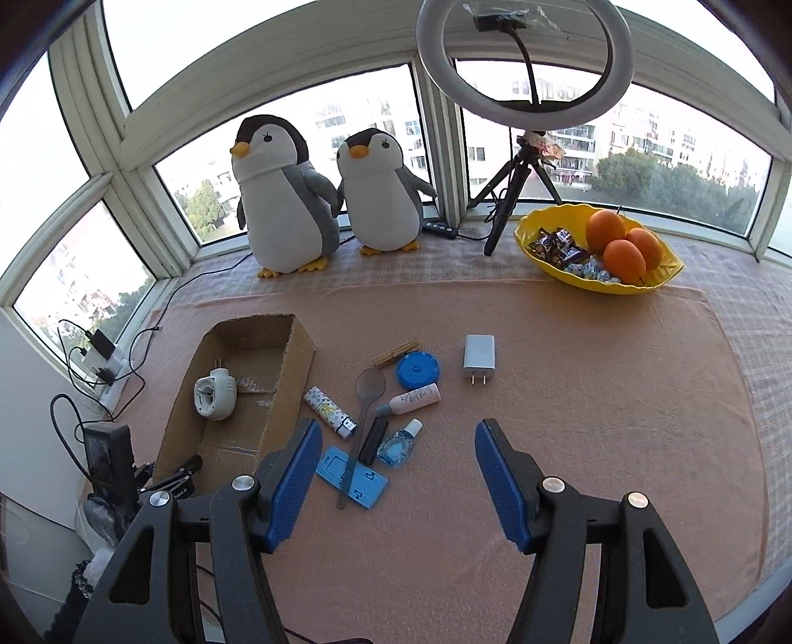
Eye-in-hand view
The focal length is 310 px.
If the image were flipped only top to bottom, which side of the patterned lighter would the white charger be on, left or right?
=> right
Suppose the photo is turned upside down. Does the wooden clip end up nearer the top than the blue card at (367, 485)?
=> no
